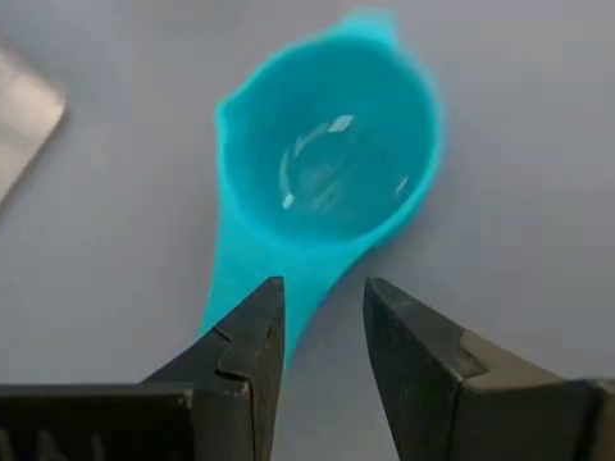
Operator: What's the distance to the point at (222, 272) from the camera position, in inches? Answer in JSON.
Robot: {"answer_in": 5.3}
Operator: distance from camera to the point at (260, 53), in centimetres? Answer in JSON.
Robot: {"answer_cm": 18.5}
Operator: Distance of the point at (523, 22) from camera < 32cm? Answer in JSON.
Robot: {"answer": true}
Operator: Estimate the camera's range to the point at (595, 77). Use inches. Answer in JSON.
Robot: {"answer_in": 5.6}
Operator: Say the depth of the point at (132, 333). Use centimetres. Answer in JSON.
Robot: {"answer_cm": 18.0}
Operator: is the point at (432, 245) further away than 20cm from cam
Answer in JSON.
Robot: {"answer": false}
